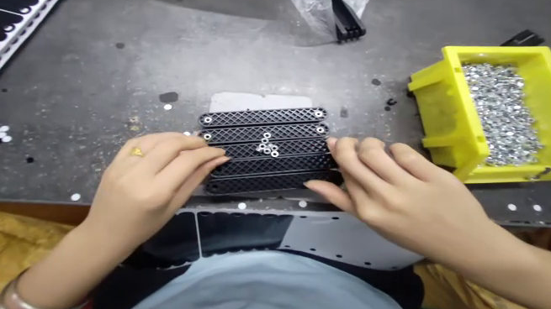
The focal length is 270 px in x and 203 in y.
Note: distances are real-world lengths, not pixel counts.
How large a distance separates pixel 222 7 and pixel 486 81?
332 millimetres

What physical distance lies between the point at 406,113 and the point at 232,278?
12.75 inches

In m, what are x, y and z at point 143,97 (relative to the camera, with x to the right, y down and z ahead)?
(-0.154, -0.086, 0.287)

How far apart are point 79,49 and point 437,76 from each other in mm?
417

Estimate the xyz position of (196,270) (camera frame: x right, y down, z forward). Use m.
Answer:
(-0.098, 0.178, 0.371)

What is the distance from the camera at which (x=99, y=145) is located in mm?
282

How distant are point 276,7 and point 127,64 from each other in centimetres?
21.9

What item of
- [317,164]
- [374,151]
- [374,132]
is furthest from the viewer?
[374,132]

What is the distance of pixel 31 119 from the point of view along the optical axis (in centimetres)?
26.9

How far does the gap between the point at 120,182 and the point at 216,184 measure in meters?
0.090

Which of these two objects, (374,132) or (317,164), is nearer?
(317,164)

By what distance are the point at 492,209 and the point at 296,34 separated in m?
0.353

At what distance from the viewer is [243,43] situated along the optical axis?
0.993 ft

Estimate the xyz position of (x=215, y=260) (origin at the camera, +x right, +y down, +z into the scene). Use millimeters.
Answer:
(-78, 168, 383)

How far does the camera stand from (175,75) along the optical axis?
0.292 m

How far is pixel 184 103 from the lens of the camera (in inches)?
11.56

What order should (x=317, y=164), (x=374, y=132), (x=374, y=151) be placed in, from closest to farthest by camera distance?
(x=374, y=151)
(x=317, y=164)
(x=374, y=132)

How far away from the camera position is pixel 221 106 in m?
0.300

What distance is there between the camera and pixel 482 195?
0.354 metres

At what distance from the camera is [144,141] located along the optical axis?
0.209m

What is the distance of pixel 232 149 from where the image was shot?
268 millimetres
